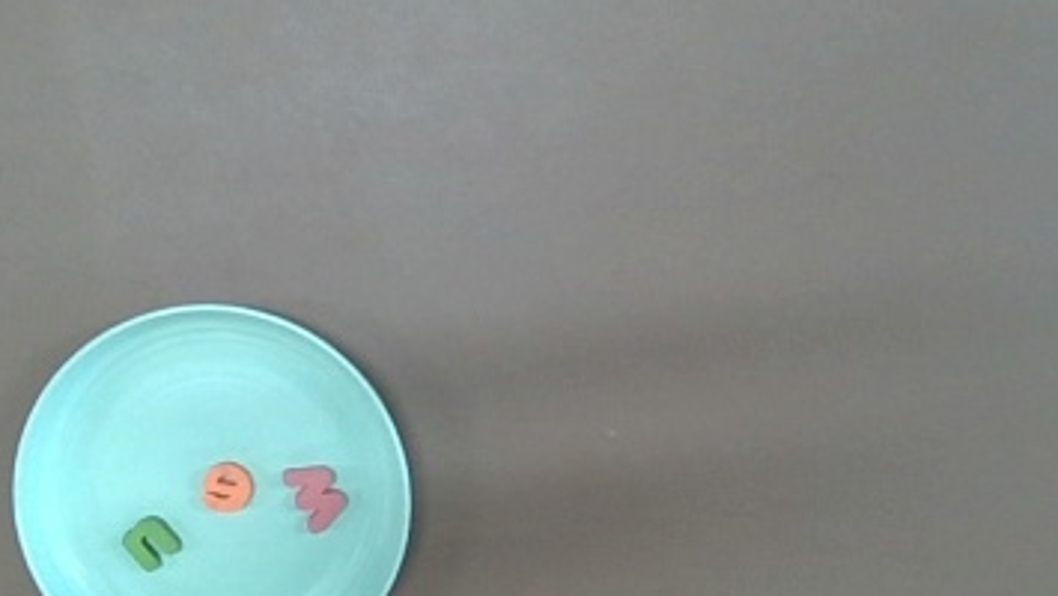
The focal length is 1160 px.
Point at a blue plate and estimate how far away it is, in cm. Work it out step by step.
Pixel: (207, 475)
Endpoints: (16, 497), (409, 497)
Size in pixels = 409 − 16 = 393 px
Actual size ≈ 19.7 cm
Distance from the camera = focal length × actual size ÷ size in pixels = 1160 × 19.7 ÷ 393 = 58.1 cm
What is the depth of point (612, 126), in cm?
56.9
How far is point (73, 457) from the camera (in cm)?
58.8
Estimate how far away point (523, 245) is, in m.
0.578
